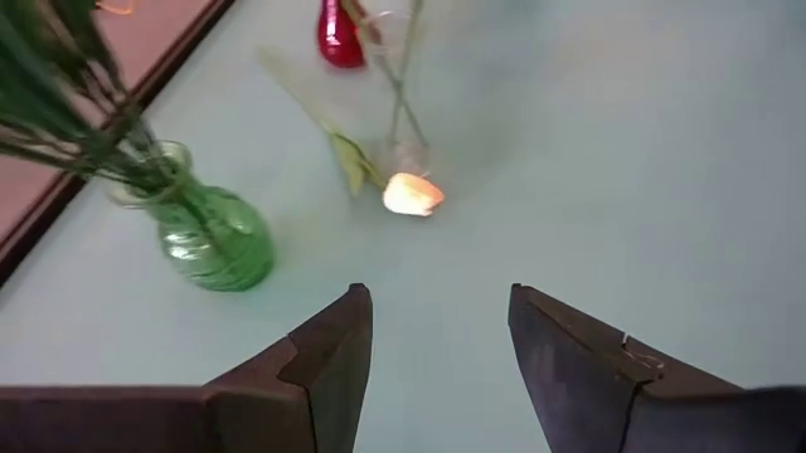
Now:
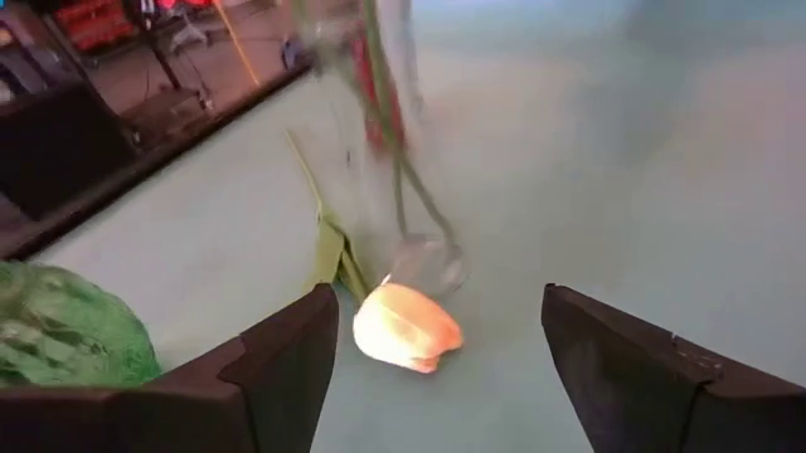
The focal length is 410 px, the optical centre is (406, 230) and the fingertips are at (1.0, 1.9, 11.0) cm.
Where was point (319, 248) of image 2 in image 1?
[339, 155]
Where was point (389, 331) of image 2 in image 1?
[408, 198]
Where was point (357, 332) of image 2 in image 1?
[388, 201]
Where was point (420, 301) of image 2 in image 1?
[417, 180]
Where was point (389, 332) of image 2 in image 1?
[408, 198]
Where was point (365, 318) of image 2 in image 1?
[393, 194]
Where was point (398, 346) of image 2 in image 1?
[413, 205]
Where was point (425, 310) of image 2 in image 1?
[421, 184]
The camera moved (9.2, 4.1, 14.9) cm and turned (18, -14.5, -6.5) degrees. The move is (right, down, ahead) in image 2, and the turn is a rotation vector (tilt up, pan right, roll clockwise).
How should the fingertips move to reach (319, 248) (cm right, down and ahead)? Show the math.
Match in image 1: (339, 155)
Lens distortion: small
Corrected for the turn = (339, 155) rotated by (-18, 14.5, 6.5) degrees = (446, 284)
Shift in x = 446 - 319 = 127 px
Pixels from centre = 446 - 406 = 40 px
Depth = (focal length * move right - pixels from centre * move ahead) / shift = (410 * 9.2 - 40 * 14.9) / 127 = (3772 - 596) / 127 = 3176 / 127 = 25.0 cm
Right of the camera = (x - centre x) * depth / focal length = (319 - 406) * 25.0 / 410 = -5.3 cm
Down from the camera = (y - centre y) * depth / focal length = (248 - 230) * 25.0 / 410 = 1.1 cm
From the fingertips = (right, down, depth) - fingertips = (-5.3, 1.1, 25.0) - (1.0, 1.9, 11.0) = (-6.3, -0.8, 14.0) cm
Would closing now pinch that exact spot? no
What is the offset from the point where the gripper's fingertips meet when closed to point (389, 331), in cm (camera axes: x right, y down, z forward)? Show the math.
Match in image 1: (408, 198)
Lens distortion: small
Corrected for the turn = (408, 198) rotated by (-18, 14.5, 6.5) degrees = (513, 337)
Shift in x = 513 - 389 = 124 px
Pixels from centre = 513 - 406 = 107 px
Depth = (focal length * move right - pixels from centre * move ahead) / shift = (410 * 9.2 - 107 * 14.9) / 124 = (3772 - 1594.3) / 124 = 2177.7 / 124 = 17.6 cm
Right of the camera = (x - centre x) * depth / focal length = (389 - 406) * 17.6 / 410 = -0.7 cm
Down from the camera = (y - centre y) * depth / focal length = (331 - 230) * 17.6 / 410 = 4.3 cm
From the fingertips = (right, down, depth) - fingertips = (-0.7, 4.3, 17.6) - (1.0, 1.9, 11.0) = (-1.7, 2.4, 6.6) cm
Would closing now pinch that exact spot? no
